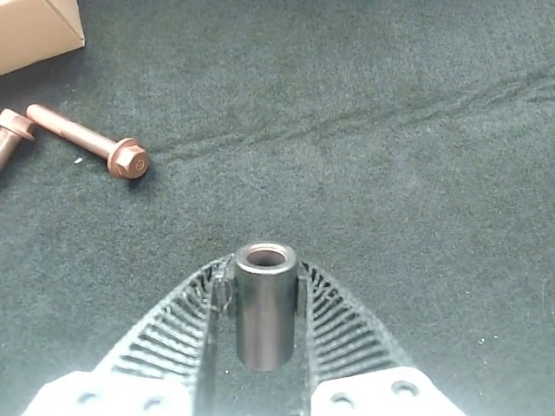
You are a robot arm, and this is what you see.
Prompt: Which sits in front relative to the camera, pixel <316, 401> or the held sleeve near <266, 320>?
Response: Pretty sure it's pixel <316, 401>.

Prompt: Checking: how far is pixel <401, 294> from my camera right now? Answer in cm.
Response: Estimated at 18 centimetres.

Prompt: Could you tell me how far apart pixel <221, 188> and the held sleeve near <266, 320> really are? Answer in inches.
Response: Around 4 inches, point to point.

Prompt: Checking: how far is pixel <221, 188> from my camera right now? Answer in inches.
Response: 8 inches, roughly.

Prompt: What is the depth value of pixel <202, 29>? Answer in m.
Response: It's about 0.22 metres away.

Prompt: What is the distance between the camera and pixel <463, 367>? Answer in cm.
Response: I'd say 17 centimetres.

